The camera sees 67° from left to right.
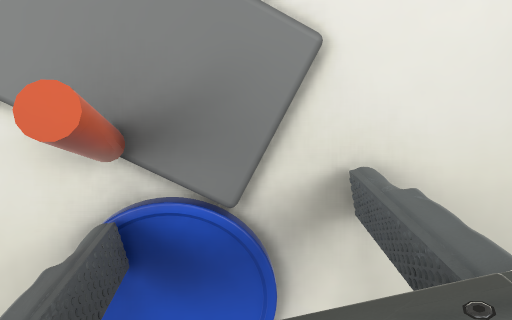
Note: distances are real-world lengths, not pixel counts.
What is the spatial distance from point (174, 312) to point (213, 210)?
5.9 cm

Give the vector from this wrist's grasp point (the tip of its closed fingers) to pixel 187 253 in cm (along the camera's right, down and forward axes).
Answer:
(-2.5, 1.8, 0.7)

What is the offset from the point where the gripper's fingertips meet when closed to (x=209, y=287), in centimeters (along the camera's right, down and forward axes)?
(-1.5, 3.6, 1.2)

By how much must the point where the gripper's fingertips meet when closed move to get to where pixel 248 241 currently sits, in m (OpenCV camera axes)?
(0.005, 0.012, 0.005)

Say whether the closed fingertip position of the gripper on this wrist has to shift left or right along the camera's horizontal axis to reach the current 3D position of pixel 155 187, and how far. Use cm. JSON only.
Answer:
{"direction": "left", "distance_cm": 4.0}

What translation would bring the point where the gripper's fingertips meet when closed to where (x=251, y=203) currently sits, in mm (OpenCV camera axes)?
(7, -6, 10)

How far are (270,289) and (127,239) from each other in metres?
0.07

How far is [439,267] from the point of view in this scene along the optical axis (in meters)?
0.10

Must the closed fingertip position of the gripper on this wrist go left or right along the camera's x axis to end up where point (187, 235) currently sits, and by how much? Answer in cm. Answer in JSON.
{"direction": "left", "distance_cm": 2.4}

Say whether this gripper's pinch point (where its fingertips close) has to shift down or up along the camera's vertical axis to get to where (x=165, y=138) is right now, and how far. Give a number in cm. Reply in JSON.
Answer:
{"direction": "up", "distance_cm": 3.7}

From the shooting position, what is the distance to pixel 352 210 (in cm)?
19.5

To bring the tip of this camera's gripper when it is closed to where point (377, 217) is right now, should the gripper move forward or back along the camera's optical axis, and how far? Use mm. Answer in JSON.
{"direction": "back", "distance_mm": 38}

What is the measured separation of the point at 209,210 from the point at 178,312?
2.29 inches

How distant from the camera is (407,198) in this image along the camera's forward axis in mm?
135

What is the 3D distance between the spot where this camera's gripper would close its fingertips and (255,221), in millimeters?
15

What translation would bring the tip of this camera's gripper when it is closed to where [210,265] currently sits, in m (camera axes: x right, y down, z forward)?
(-0.014, 0.024, 0.009)

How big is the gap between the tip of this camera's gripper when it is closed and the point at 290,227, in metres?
0.03

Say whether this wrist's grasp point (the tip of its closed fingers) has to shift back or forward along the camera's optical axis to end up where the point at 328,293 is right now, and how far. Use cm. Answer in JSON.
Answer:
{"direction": "forward", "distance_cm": 2.3}

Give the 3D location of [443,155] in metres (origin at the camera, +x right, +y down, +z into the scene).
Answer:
(0.092, -0.002, 0.190)

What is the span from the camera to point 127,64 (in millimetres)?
166
